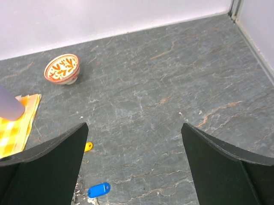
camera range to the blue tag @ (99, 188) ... 35.1cm
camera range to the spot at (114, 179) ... 35.9cm
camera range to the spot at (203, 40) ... 53.5cm
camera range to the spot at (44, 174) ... 8.0cm
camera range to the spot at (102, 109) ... 46.7cm
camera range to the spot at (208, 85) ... 43.9cm
